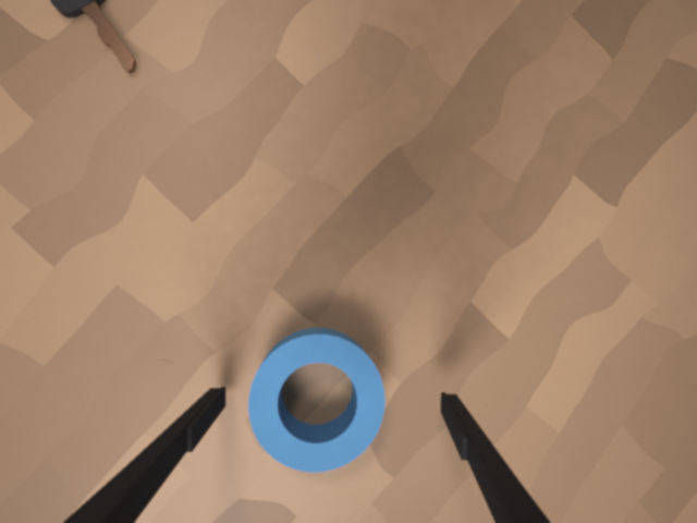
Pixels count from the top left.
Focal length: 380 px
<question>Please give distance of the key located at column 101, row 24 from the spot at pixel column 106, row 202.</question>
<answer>7.7 centimeters</answer>
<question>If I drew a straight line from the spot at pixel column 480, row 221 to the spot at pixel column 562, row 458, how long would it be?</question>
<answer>12.0 centimeters</answer>
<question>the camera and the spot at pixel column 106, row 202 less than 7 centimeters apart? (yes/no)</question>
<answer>no</answer>
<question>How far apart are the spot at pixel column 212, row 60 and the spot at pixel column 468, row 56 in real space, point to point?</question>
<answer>12.0 centimeters</answer>
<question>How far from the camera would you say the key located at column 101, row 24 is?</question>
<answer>16.3 centimeters</answer>
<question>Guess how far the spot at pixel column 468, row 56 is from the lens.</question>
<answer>18.2 centimeters</answer>
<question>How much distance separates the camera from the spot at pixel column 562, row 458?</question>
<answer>18.0 centimeters</answer>
